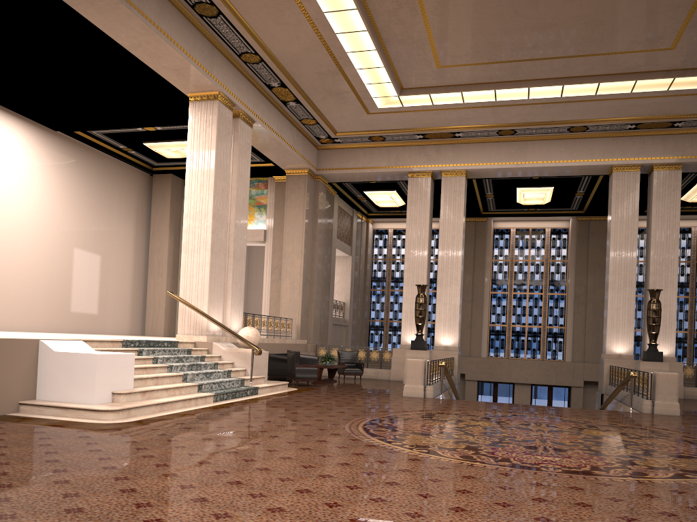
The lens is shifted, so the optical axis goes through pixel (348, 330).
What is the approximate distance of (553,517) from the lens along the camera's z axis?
4.08m

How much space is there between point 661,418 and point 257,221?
1342 centimetres

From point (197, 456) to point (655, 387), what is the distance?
9455 millimetres

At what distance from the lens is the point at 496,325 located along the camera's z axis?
2460 centimetres

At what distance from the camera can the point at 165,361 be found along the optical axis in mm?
10685

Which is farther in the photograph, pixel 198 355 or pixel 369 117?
pixel 369 117

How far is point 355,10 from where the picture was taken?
1120cm

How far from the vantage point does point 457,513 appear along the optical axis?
160 inches

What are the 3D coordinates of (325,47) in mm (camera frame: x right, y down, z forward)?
(-496, -5976, 12668)

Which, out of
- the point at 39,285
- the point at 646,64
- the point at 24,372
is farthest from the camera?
the point at 39,285

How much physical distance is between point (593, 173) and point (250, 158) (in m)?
10.0

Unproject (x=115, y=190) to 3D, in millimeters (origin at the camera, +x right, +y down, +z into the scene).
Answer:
(-7160, -4278, 18418)

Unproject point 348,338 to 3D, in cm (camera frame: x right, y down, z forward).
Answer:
(1, 36, 2373)

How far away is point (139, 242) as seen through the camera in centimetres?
1967

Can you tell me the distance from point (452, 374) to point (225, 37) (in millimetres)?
10517

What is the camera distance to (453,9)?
11.3m

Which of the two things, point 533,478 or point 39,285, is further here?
point 39,285

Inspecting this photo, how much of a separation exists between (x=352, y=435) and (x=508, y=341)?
60.3 ft

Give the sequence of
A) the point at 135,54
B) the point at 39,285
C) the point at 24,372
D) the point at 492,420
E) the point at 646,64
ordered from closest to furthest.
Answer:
1. the point at 24,372
2. the point at 492,420
3. the point at 135,54
4. the point at 646,64
5. the point at 39,285

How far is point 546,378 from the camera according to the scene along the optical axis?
2311 centimetres

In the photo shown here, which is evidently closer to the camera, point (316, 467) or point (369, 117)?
point (316, 467)

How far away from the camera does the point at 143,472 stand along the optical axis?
483cm

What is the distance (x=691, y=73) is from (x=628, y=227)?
442 cm
